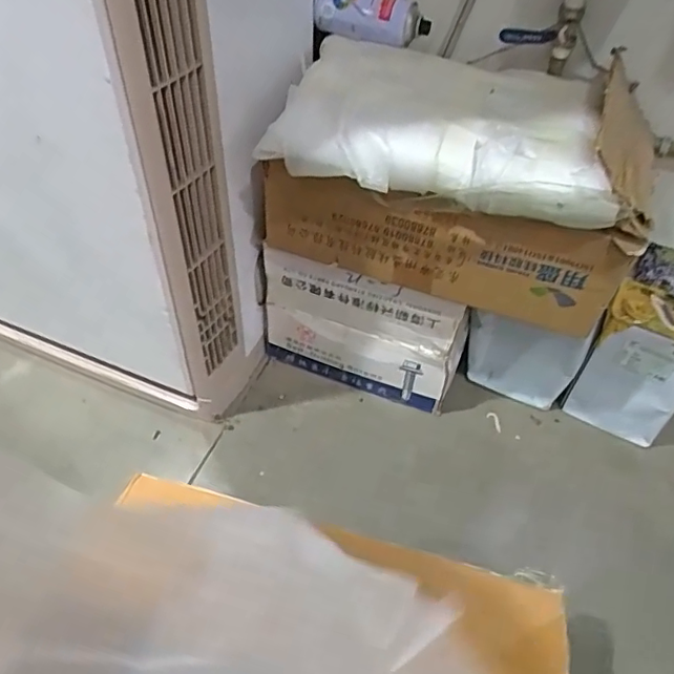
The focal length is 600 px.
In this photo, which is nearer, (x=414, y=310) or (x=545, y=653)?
(x=545, y=653)

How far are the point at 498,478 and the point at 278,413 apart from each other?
1.341 feet

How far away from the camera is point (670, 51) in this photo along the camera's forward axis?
2.808ft

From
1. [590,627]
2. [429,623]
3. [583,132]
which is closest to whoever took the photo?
[429,623]

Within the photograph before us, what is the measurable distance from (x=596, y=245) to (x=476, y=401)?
0.469 m

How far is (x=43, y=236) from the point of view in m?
0.864

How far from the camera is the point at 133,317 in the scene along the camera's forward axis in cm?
91.8

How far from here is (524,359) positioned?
109.8 centimetres

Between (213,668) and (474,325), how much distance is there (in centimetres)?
88.1

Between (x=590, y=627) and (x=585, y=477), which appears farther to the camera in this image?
(x=585, y=477)

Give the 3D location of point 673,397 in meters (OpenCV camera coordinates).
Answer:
(0.556, 0.100, 0.992)

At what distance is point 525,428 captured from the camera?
3.662 feet

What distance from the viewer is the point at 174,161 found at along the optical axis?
0.721m

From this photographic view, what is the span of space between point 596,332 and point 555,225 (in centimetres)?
33.2

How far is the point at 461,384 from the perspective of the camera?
1172 mm

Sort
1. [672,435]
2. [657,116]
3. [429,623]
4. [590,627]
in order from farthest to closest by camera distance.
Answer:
[672,435]
[657,116]
[590,627]
[429,623]

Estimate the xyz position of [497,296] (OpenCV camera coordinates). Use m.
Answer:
(0.233, -0.059, 0.873)

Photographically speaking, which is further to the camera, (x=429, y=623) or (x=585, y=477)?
(x=585, y=477)

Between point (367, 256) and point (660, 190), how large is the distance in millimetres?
512

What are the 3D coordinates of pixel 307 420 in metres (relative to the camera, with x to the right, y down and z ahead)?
(-0.055, 0.153, 1.100)

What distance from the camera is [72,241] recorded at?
84.9 cm

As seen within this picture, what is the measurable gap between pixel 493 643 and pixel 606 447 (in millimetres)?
546

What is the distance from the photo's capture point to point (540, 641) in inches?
25.24
